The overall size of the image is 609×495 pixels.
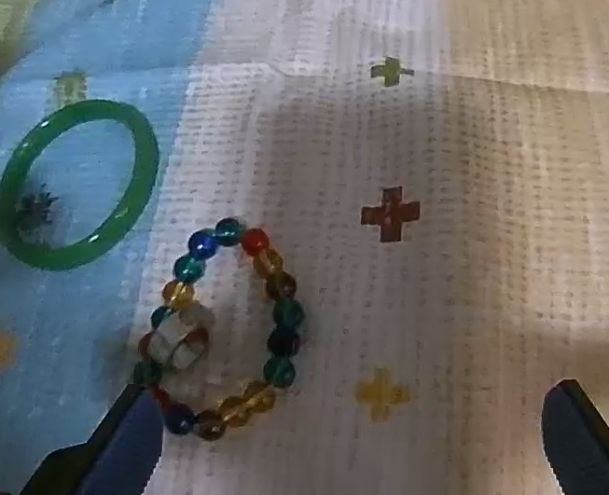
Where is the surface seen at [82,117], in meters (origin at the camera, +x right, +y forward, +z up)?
(-0.095, 0.226, 0.054)

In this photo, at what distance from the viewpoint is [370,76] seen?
0.21 metres

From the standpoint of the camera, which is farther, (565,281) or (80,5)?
(80,5)

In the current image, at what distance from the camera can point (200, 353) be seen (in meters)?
0.17

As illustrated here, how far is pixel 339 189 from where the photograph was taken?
19.3 cm

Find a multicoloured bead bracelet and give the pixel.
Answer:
(228, 328)

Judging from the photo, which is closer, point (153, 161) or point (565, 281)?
point (565, 281)

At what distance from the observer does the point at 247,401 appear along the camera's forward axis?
0.17m

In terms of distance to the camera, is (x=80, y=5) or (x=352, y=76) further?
(x=80, y=5)

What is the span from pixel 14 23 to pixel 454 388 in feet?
0.92

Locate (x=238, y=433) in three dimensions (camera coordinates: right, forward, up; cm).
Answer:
(-2.0, 16.5, -5.5)

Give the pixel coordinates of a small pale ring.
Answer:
(181, 343)

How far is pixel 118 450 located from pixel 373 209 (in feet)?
0.39

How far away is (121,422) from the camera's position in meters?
0.10

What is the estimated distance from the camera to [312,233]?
7.40 inches

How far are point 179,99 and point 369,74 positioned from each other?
0.248 ft

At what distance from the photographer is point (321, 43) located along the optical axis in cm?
22.1

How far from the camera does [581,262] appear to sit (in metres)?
0.17

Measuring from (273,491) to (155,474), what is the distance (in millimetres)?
38
